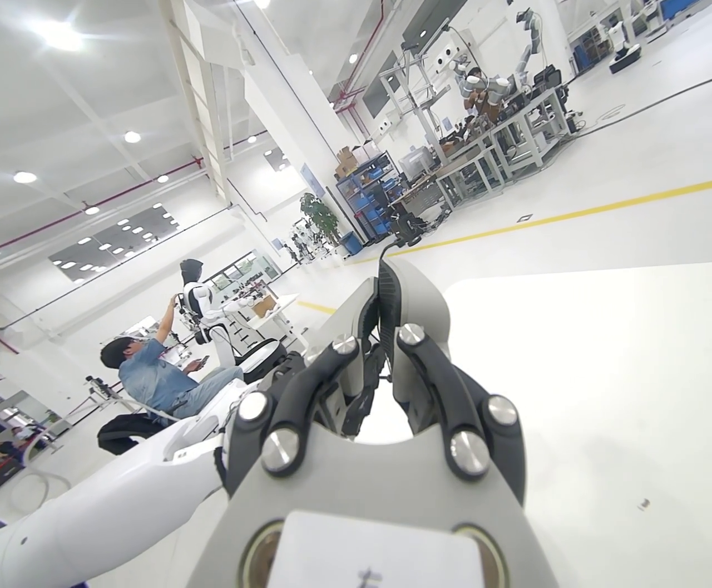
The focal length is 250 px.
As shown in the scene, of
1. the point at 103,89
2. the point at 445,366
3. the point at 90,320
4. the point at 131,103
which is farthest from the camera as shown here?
the point at 90,320

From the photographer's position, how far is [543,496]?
27.5cm

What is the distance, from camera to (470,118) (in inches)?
144.01

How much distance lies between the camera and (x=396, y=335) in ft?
0.288

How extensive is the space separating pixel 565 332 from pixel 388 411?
1.181 ft

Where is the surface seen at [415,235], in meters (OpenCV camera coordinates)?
(0.641, -0.654, 4.149)

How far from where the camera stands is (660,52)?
3.979 m

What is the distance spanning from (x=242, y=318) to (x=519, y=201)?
369.4cm

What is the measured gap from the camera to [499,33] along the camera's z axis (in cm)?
447.9

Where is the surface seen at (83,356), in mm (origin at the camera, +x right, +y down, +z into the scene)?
(-5885, 1630, 4939)

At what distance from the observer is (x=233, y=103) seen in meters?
5.408

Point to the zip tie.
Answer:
(383, 254)

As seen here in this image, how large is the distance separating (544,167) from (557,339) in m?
3.881

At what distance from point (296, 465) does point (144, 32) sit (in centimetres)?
639.3

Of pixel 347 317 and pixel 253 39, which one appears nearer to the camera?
pixel 347 317

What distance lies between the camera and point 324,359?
0.261 feet

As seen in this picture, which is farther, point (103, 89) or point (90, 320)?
point (90, 320)

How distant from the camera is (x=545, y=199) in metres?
2.569
